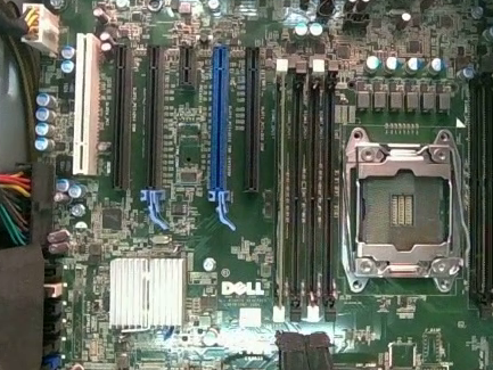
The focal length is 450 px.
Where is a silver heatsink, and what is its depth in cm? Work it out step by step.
Pixel: (148, 286)
Edge pixels: (111, 293), (183, 293)
Apparent span = 183 - 111 = 72 px
True span ≈ 4.4 cm
Distance = focal length · true span / apparent span = 450 · 4.4 / 72 = 27.5 cm
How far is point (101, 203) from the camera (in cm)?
28.4
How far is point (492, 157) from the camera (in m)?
0.288
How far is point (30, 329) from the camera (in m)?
0.242
